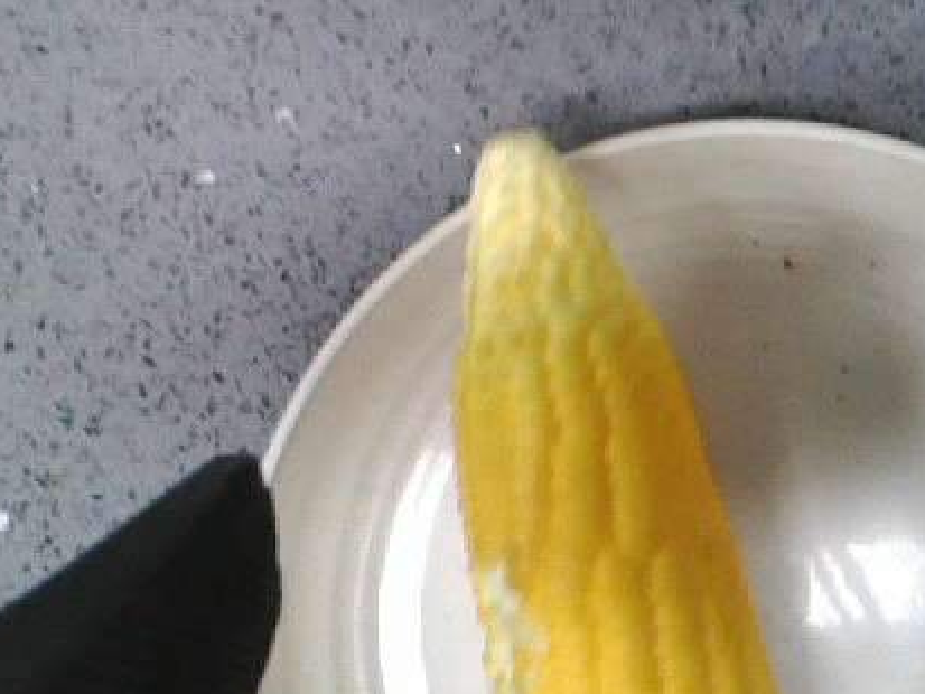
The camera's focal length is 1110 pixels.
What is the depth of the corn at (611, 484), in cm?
17.9
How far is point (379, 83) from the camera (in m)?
0.244
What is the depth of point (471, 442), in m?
0.178
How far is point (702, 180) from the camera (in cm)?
21.7
